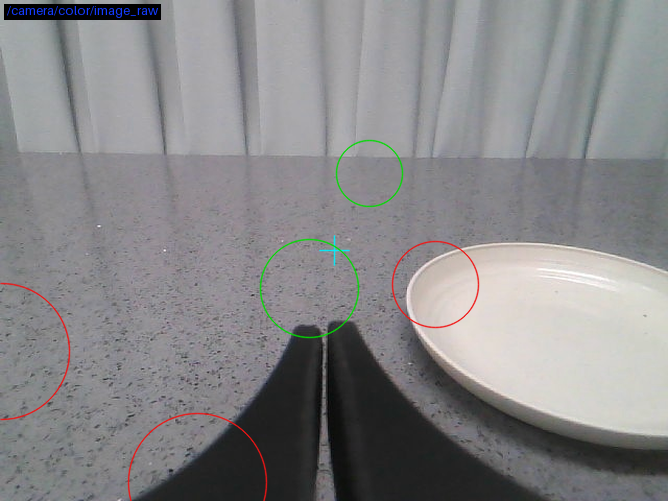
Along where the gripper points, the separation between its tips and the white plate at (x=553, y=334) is 0.172 meters.
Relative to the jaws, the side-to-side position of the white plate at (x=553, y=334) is 0.146 meters to the right.
